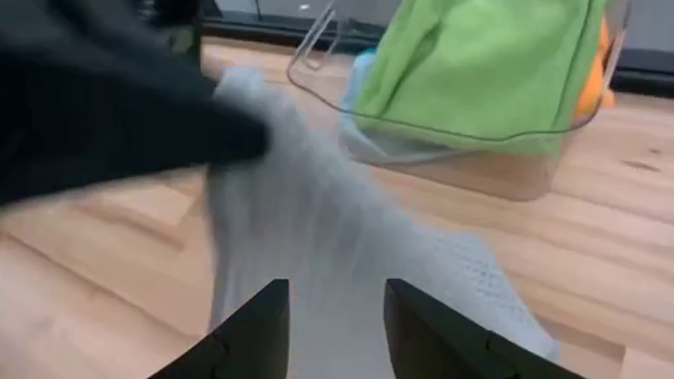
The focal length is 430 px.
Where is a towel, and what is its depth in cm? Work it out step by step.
Pixel: (486, 53)
Opposite edges: (373, 67), (590, 67)
Size in pixels = 590 - 373 = 217 px
Physical size ≈ 18.2 cm
Distance = focal length * physical size / size in pixels = 430 * 18.2 / 217 = 36.1 cm
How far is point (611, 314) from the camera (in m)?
0.321
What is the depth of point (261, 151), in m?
0.101
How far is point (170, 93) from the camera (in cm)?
9.6
